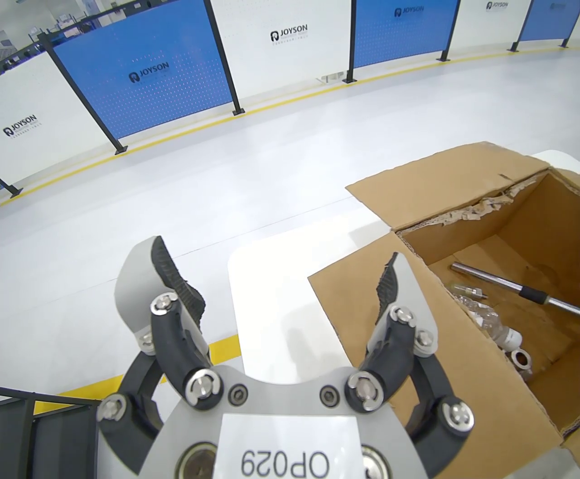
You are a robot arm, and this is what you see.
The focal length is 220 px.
Q: Point (102, 134) is how far from the camera? Round it.
A: 2.2 m
Q: Guess how far point (192, 75) is from the lens. Round it.
A: 2.1 m
Q: In terms of depth, which comes first from the camera: point (320, 90) or point (124, 101)?
A: Point (124, 101)
Q: Point (171, 215) from point (284, 284), distance? Round it.
A: 1.4 m
Q: Between point (284, 284) and point (193, 235), which is nearer the lens?
A: Point (284, 284)
